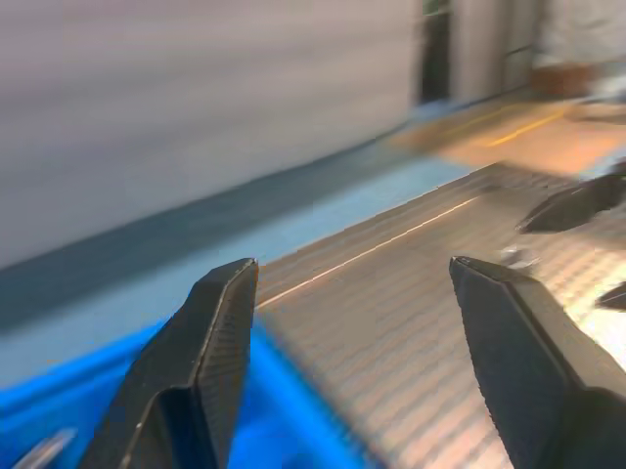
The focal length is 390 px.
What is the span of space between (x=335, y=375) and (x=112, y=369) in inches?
6.36

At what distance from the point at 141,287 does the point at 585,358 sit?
1.480 ft

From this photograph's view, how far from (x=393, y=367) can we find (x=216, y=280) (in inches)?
9.87

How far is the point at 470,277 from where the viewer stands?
0.091 metres

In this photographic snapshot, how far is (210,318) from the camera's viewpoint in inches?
2.79

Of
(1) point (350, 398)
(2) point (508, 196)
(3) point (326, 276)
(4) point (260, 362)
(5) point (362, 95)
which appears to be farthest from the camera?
(5) point (362, 95)

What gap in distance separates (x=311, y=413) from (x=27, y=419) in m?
0.187

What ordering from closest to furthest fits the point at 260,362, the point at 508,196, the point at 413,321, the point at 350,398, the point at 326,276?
the point at 260,362 < the point at 350,398 < the point at 413,321 < the point at 326,276 < the point at 508,196

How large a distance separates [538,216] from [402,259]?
148 millimetres

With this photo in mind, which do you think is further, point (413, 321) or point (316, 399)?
point (413, 321)

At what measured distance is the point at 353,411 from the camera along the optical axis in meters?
0.269

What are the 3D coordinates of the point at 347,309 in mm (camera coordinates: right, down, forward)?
(33, 71, 371)

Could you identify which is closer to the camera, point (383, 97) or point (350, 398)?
point (350, 398)

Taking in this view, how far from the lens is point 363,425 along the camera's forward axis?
0.259 metres

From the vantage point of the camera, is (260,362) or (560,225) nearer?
(260,362)

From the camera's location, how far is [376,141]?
2.775ft

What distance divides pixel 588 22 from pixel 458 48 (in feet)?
1.658

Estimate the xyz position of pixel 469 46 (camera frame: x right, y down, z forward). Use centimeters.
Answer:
(38.7, -47.2, 94.2)

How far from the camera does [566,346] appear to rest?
64 mm

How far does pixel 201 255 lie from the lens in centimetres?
49.0

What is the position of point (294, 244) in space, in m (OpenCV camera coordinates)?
(-0.024, 0.011, 0.484)

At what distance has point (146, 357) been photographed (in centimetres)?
6.6

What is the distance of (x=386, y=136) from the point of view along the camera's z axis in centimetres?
86.3
